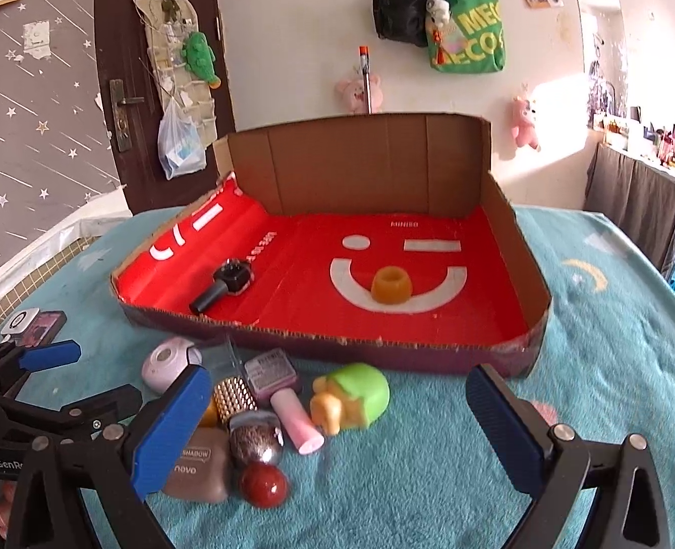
> The spot at pixel 559,178 and the spot at pixel 451,473: which one is nearer to the camera?
the spot at pixel 451,473
> How far does the spot at pixel 553,314 lie from the point of view of this shot (cm)?
approximately 22.7 cm
> Roughly how much farther back than the spot at pixel 432,476 is the spot at pixel 95,276 (cm)?
approximately 24.2 cm
> From the camera, how far is the spot at pixel 323,225 (cm)?
approximately 40.7 cm
